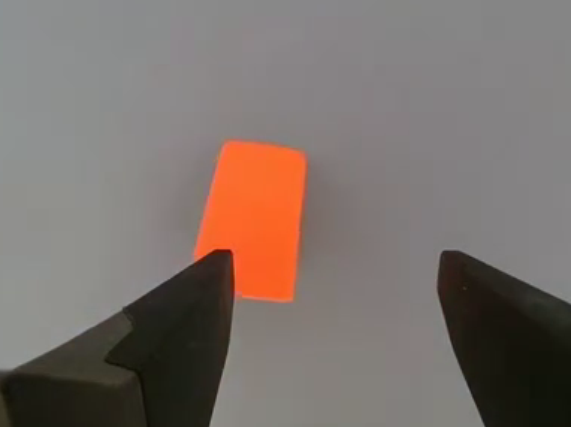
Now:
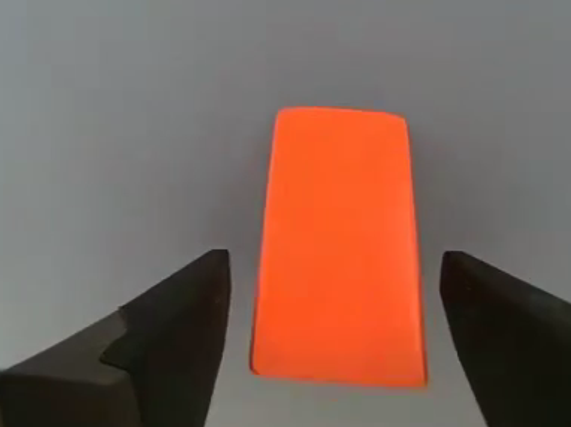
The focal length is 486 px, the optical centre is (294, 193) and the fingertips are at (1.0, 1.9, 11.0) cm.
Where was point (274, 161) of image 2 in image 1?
[215, 182]
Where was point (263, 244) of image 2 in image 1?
[197, 247]
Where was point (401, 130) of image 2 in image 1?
[301, 162]
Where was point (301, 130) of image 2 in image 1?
[237, 158]
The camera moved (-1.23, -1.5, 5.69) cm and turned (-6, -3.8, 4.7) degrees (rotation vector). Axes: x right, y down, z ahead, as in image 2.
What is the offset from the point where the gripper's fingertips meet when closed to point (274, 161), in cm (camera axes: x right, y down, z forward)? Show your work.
In image 1: (215, 182)
Lens distortion: small
With the camera's turn undone = (215, 182) rotated by (6, 3.8, -4.7) degrees = (245, 136)
Disparity in x = 245 - 274 = -29 px
Pixels from centre = 245 - 294 = -49 px
Depth = (focal length * move right - pixels from centre * move ahead) / disparity = (486 * (-1.23) - (-49) * 5.69) / (-29) = (-597.78 - (-278.81)) / (-29) = -318.97 / (-29) = 11.0 cm
Right of the camera = (x - centre x) * depth / focal length = (274 - 294) * 11.0 / 486 = -0.5 cm
Down from the camera = (y - centre y) * depth / focal length = (161 - 193) * 11.0 / 486 = -0.7 cm
Offset = (right, down, depth) - fingertips = (-0.5, -0.7, 11.0) - (1.0, 1.9, 11.0) = (-1.5, -2.6, 0.0) cm
Between the fingers? no
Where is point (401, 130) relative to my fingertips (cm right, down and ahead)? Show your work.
In image 1: (301, 162)
Lens distortion: small
With the camera's turn undone = (301, 162) rotated by (6, 3.8, -4.7) degrees = (329, 108)
Disparity in x = 329 - 401 = -72 px
Pixels from centre = 329 - 294 = 35 px
Depth = (focal length * move right - pixels from centre * move ahead) / disparity = (486 * (-1.23) - 35 * 5.69) / (-72) = (-597.78 - 199.15) / (-72) = -796.93 / (-72) = 11.1 cm
Right of the camera = (x - centre x) * depth / focal length = (401 - 294) * 11.1 / 486 = 2.4 cm
Down from the camera = (y - centre y) * depth / focal length = (130 - 193) * 11.1 / 486 = -1.4 cm
Offset = (right, down, depth) - fingertips = (2.4, -1.4, 11.1) - (1.0, 1.9, 11.0) = (1.4, -3.3, 0.1) cm
Between the fingers? no
